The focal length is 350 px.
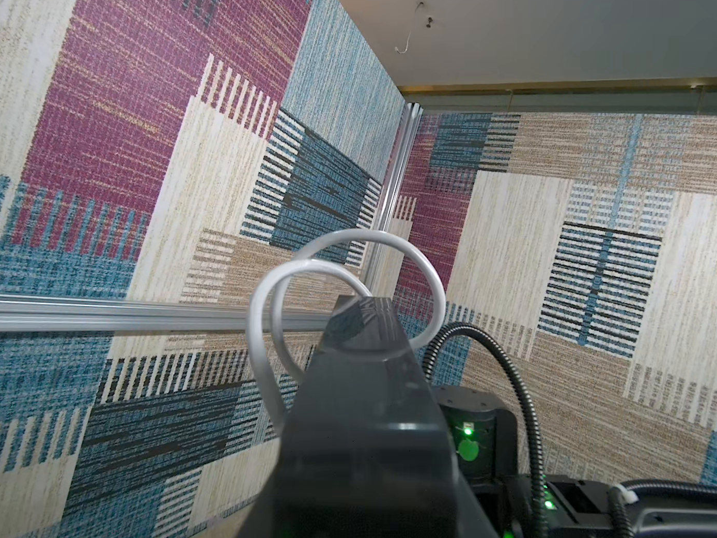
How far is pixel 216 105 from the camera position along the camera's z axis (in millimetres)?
476

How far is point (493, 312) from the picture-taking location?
2.505ft

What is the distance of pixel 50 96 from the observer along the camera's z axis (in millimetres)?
331

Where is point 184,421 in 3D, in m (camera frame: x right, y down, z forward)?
(-0.286, 0.233, 0.589)

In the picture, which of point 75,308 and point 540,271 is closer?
point 75,308

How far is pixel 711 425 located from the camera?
0.577 metres

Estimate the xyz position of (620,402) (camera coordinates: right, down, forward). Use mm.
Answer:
(481, 228, 638)

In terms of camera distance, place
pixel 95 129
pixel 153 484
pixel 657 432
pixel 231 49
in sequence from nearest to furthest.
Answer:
pixel 95 129, pixel 231 49, pixel 153 484, pixel 657 432

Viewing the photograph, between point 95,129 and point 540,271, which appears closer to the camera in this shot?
point 95,129

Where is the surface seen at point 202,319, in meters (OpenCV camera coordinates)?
(-0.233, 0.069, 0.529)

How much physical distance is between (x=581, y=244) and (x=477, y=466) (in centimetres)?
59.2

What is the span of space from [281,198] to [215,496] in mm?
548

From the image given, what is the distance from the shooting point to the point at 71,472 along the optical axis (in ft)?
1.507

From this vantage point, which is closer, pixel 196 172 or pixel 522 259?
pixel 196 172

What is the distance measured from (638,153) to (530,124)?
213 mm

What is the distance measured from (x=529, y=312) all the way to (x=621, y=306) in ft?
0.525

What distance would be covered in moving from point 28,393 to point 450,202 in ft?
2.587

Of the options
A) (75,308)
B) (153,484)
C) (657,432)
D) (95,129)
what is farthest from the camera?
(657,432)

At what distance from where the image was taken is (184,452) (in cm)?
60.4

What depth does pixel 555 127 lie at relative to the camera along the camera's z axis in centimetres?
73.5

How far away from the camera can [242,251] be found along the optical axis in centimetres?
58.5

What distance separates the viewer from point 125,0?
0.357 meters

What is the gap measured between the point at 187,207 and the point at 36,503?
1.232 ft
